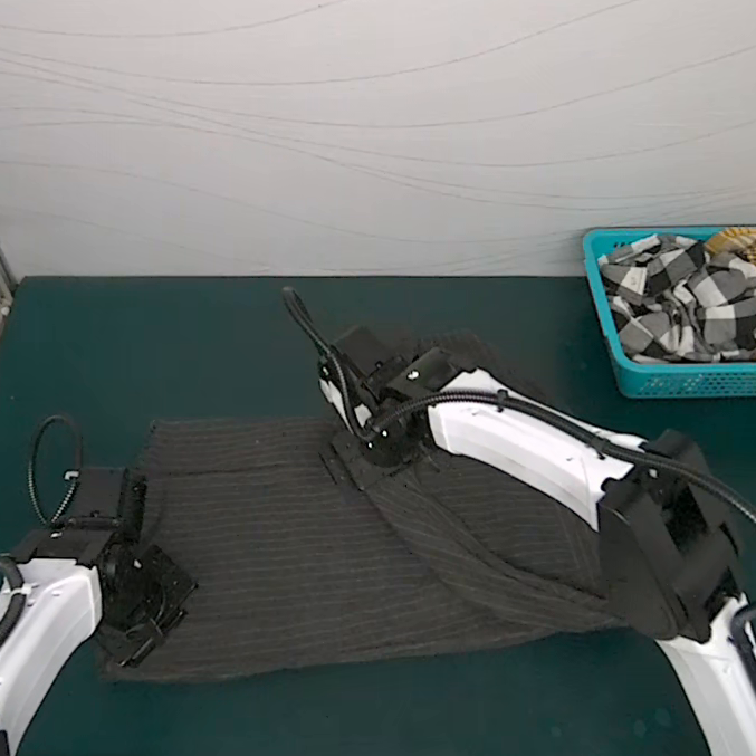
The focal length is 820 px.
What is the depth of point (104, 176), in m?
1.129
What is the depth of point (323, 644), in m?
0.885
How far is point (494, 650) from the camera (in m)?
0.881
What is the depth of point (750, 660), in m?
0.606
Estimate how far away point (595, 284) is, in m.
1.115
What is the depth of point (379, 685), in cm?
86.6
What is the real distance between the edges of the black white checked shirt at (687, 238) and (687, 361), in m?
0.164
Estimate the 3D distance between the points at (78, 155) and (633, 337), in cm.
78.4
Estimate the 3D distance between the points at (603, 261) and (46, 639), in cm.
90.9
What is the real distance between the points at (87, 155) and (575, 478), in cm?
81.3
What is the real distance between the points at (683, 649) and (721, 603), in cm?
5.2
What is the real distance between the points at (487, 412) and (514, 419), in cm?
2.3
